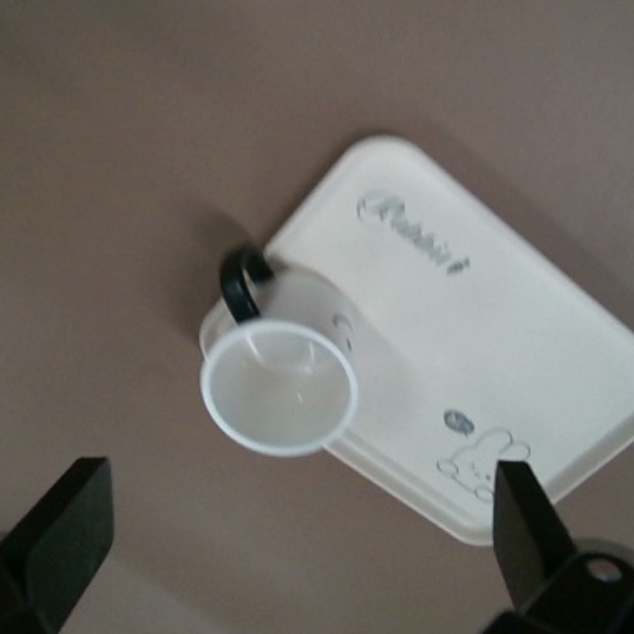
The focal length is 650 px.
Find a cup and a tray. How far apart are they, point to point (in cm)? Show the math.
Cup: at (280, 392), depth ≈ 45.6 cm
Tray: at (489, 360), depth ≈ 47.7 cm
Gap across the image ≈ 15.3 cm
Depth gap = 47.7 − 45.6 = 2.1 cm
Total distance = √(gap across the image² + depth gap²) = √(15.3² + 2.1²) = 15.4 cm
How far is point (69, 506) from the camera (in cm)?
12.9
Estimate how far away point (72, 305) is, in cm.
47.7
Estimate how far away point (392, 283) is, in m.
0.46
